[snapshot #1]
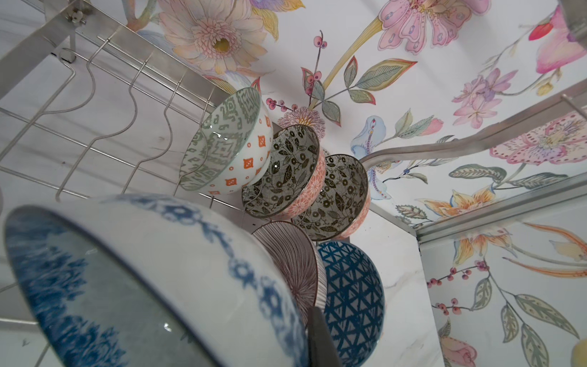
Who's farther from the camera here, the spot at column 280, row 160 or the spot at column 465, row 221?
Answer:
spot at column 465, row 221
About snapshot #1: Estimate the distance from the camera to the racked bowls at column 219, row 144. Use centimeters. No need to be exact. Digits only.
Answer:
30
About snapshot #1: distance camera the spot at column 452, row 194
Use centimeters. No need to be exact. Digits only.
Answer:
55
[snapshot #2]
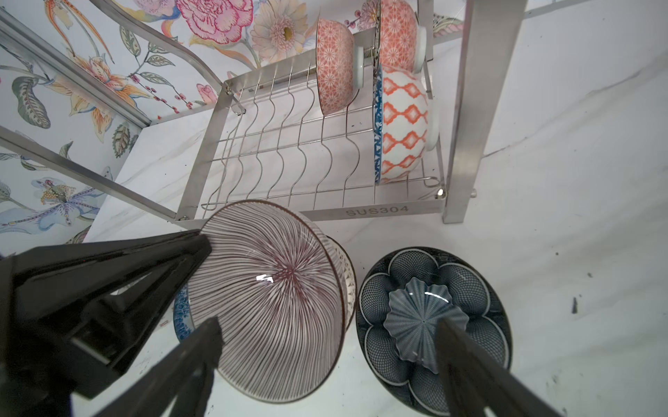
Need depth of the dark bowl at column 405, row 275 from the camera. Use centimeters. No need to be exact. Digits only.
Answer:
23
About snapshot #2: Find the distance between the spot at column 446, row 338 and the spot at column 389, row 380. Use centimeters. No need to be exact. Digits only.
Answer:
13
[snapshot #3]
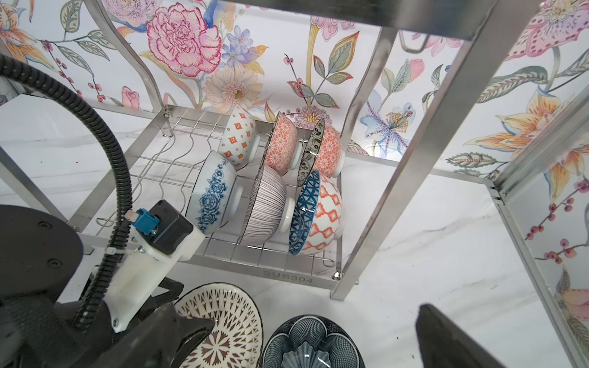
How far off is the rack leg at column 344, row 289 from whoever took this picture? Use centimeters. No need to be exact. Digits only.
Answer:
33
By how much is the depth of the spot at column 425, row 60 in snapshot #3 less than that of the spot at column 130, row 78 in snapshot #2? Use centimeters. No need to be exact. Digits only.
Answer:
15
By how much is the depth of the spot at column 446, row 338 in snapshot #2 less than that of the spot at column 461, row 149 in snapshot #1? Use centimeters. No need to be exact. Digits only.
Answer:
17
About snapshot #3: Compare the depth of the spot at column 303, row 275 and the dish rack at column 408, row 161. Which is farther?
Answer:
spot at column 303, row 275
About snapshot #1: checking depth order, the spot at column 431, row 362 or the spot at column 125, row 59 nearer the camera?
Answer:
spot at column 125, row 59
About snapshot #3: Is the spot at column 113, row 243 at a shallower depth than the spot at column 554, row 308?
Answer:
Yes
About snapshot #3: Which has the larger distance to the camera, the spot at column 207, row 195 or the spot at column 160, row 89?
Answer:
spot at column 160, row 89
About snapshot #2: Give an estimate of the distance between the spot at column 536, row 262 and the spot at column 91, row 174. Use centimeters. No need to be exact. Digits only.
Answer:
47
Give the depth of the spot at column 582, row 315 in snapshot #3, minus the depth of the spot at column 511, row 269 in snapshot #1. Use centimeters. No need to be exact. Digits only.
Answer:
-10
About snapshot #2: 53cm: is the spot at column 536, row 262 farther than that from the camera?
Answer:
No
